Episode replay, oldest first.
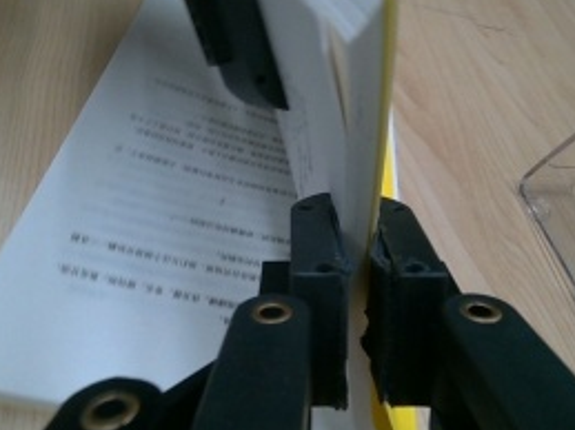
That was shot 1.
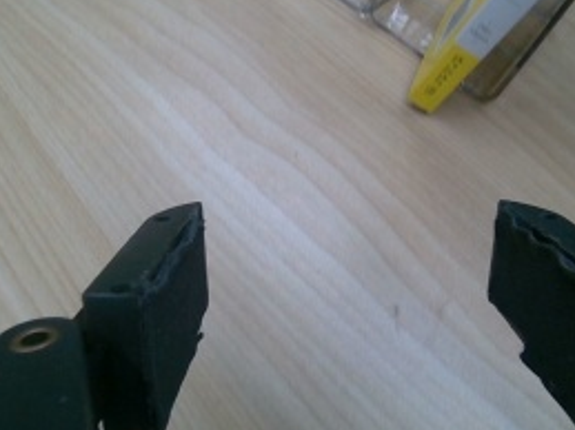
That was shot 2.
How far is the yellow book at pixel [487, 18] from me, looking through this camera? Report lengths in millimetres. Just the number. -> 184
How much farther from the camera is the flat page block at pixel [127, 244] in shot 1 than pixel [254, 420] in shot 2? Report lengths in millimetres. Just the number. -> 39
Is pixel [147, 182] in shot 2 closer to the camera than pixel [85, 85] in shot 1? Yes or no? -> Yes
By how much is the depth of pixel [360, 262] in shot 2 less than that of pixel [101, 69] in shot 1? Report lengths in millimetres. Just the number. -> 49
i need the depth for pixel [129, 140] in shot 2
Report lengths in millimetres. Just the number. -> 194
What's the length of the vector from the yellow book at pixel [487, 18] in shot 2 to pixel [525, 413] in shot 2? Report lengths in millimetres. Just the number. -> 149
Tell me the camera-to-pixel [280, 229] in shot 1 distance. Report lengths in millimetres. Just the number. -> 221
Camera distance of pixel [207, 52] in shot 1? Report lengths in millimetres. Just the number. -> 139
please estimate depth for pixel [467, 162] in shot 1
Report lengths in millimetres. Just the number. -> 291
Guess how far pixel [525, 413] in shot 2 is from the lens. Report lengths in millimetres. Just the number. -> 169
